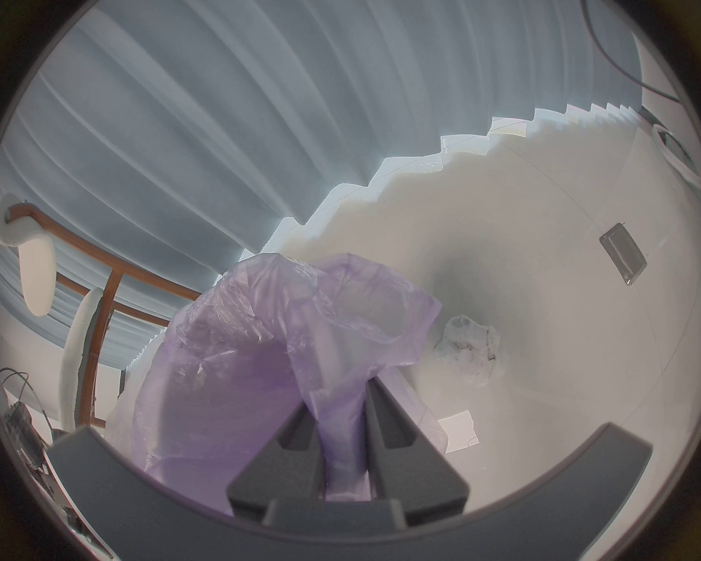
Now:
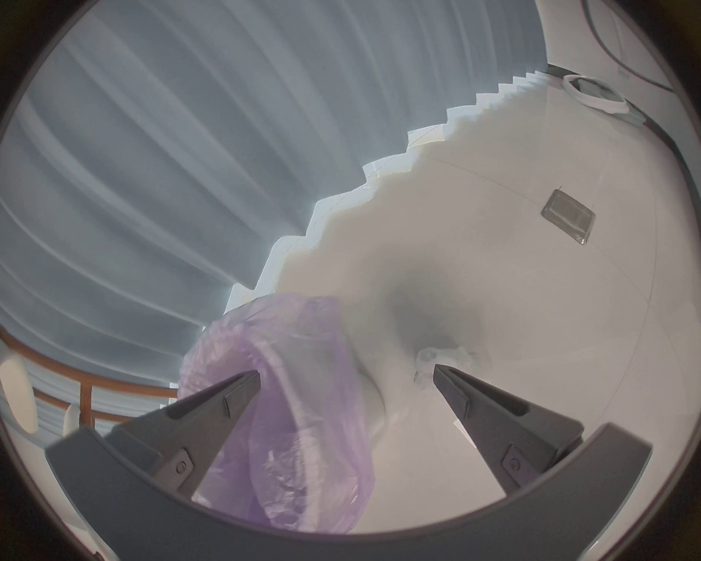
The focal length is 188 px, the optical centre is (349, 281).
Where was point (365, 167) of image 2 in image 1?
[442, 138]
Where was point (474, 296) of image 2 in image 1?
[515, 288]
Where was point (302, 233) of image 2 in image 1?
[364, 184]
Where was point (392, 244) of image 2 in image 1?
[451, 217]
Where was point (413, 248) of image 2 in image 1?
[470, 226]
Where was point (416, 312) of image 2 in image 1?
[456, 285]
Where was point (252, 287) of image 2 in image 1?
[302, 223]
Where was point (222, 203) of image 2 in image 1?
[296, 136]
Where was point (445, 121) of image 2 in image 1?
[531, 118]
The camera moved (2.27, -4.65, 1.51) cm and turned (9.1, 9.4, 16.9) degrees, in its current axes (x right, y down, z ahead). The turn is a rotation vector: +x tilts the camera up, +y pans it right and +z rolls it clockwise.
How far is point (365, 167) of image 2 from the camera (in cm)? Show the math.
In image 1: (442, 138)
Lens distortion: too large to triangulate
Estimated depth ~ 51.3 cm
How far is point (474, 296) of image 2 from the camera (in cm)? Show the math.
In image 1: (515, 288)
Lens distortion: too large to triangulate
Estimated depth ~ 28.3 cm
